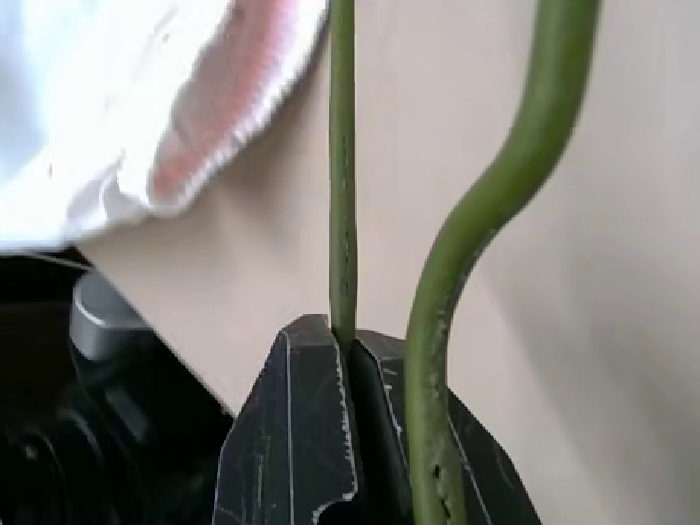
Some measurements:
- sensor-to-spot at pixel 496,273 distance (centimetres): 14
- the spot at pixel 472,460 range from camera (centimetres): 6
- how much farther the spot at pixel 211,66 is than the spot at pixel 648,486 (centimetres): 6
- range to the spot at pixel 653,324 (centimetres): 12
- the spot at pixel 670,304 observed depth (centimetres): 12
